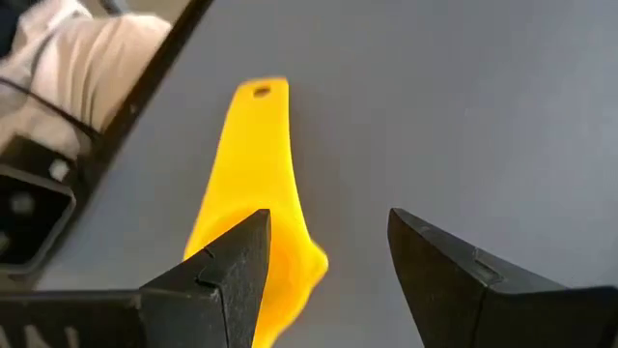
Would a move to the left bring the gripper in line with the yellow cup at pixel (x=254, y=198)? Yes
